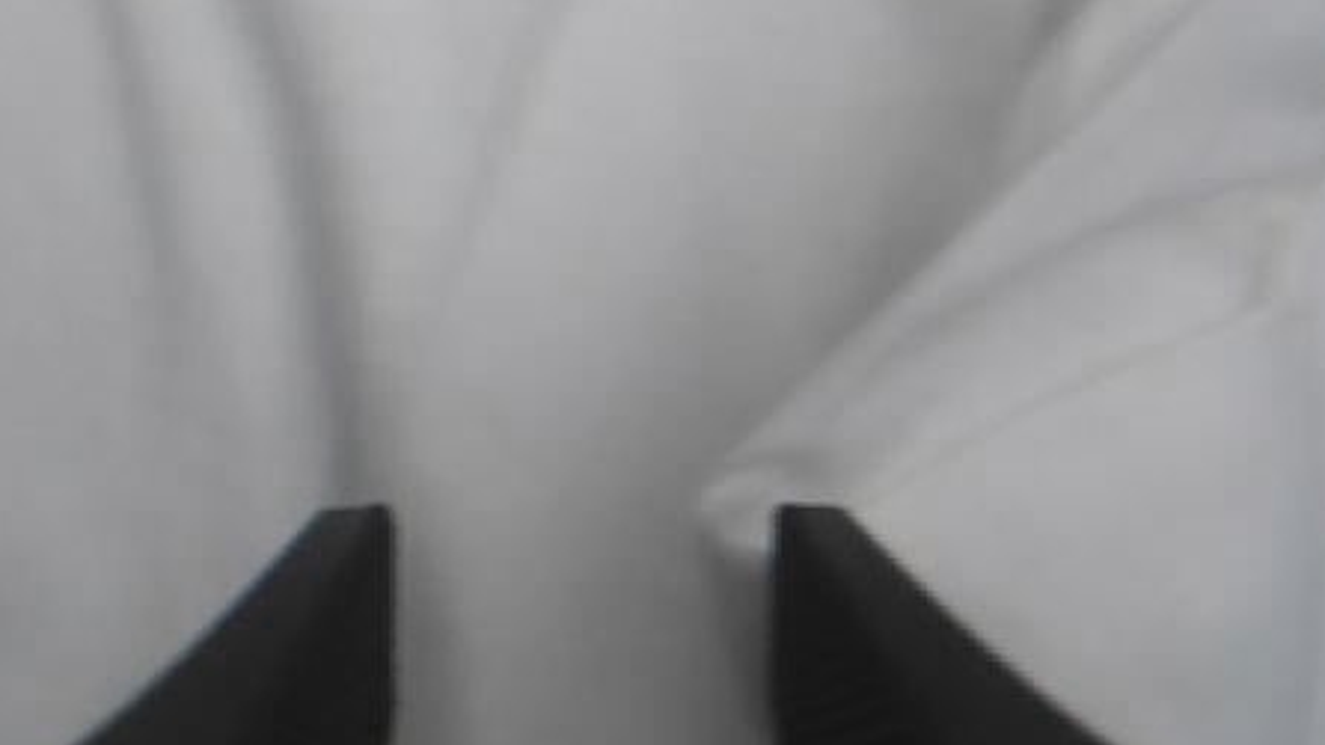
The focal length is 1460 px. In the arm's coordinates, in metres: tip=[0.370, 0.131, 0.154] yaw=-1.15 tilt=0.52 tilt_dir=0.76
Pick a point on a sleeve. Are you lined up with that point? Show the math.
Sleeve: at (1076, 422)
Going straight down, the gripper lands at: (657, 544)
Gap right in the picture ≈ 0.050 m
Gap up in the picture ≈ 0.017 m
Picture right, in the arm's axes = (cos(yaw), sin(yaw)) = (cos(-1.15), sin(-1.15)) = (0.408, -0.913)
Picture up, in the arm's axes = (-sin(yaw), cos(yaw)) = (0.913, 0.408)
Move = gap right · picture right + gap up · picture up = 0.050 · (0.408, -0.913) + 0.017 · (0.913, 0.408) = (0.036, -0.039) m
Target = tip + move = (0.370, 0.131) + (0.036, -0.039) = (0.406, 0.092) m
Length of the move = √(0.036² + (-0.039)²) = 0.053 m
Lined up (within 0.02 m)? 0.053 ≥ 0.02, so no
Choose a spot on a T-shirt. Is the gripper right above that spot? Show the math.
T-shirt: at (580, 75)
Going straight down, the gripper lands at: (657, 544)
Gap right in the picture ≈ -0.011 m
Gap up in the picture ≈ 0.061 m
Picture right, in the arm's axes = (cos(yaw), sin(yaw)) = (cos(-1.15), sin(-1.15)) = (0.408, -0.913)
Picture up, in the arm's axes = (-sin(yaw), cos(yaw)) = (0.913, 0.408)
Move = gap right · picture right + gap up · picture up = -0.011 · (0.408, -0.913) + 0.061 · (0.913, 0.408) = (0.051, 0.035) m
Target = tip + move = (0.370, 0.131) + (0.051, 0.035) = (0.421, 0.166) m
Length of the move = √(0.051² + 0.035²) = 0.062 m
Lined up (within 0.02 m)? 0.062 ≥ 0.02, so no
